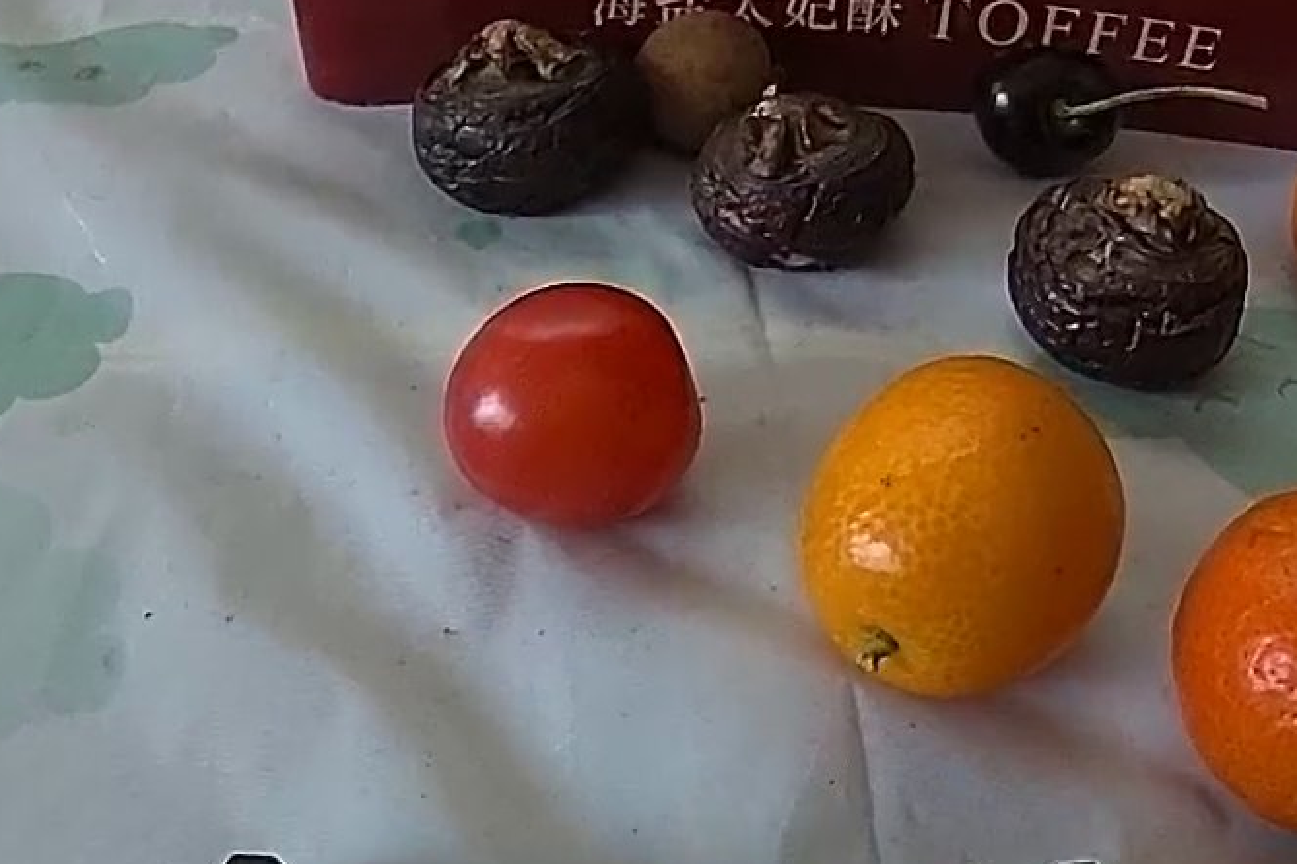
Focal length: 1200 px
If a robot that mixes up left and right were told to grab the one on the right in this view, which of the cherry tomato at (573,406) or the dark cherry at (1045,115) would it grab?
[a] the dark cherry [b] the cherry tomato
-> b
If the image were cropped to keep only x >= width / 2, would the dark cherry at (1045,115) be cut out?
[a] yes [b] no
-> b
